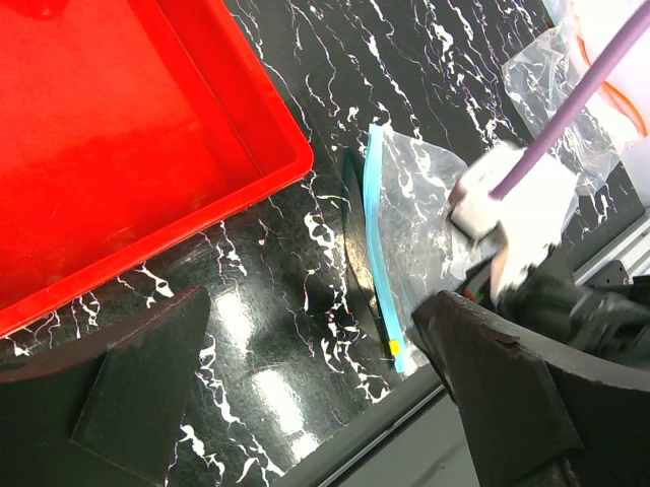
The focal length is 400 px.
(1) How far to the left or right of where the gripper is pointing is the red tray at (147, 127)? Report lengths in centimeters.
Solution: Left by 16.1 centimeters.
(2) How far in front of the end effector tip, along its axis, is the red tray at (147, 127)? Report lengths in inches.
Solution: Around 9.1 inches.
